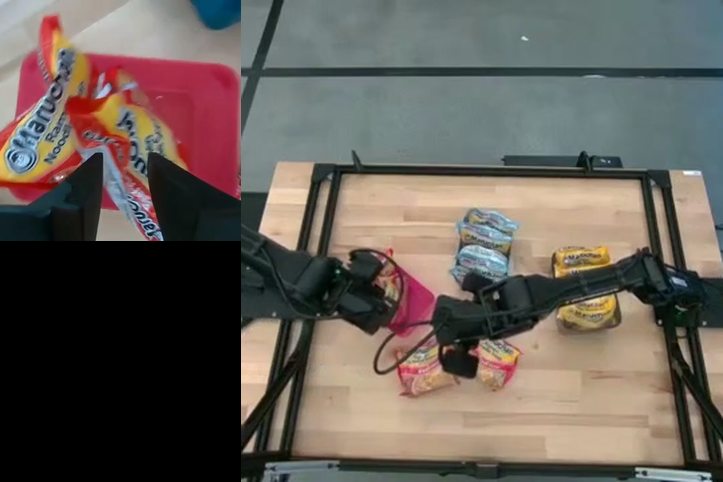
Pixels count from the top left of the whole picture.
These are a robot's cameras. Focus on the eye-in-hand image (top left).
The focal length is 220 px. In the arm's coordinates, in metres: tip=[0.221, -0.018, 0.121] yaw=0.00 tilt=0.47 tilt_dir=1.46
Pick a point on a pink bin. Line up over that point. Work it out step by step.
Pink bin: at (209, 113)
Going straight down, the gripper lands at: (120, 159)
Offset right in the picture ≈ 0.103 m
Offset up in the picture ≈ 0.041 m
Picture right, in the arm's axes = (cos(yaw), sin(yaw)) = (cos(0.00), sin(0.00)) = (1.000, 0.000)
Picture up, in the arm's axes = (-sin(yaw), cos(yaw)) = (0.000, 1.000)
Move = offset right × picture right + offset up × picture up = 0.103 × (1.000, 0.000) + 0.041 × (0.000, 1.000) = (0.103, 0.041) m
New position = tip + move = (0.221, -0.018) + (0.103, 0.041) = (0.324, 0.023) m
Distance to move = √(0.103² + 0.041²) = 0.111 m
Lined up already (within 0.02 m)? 0.111 ≥ 0.02, so no
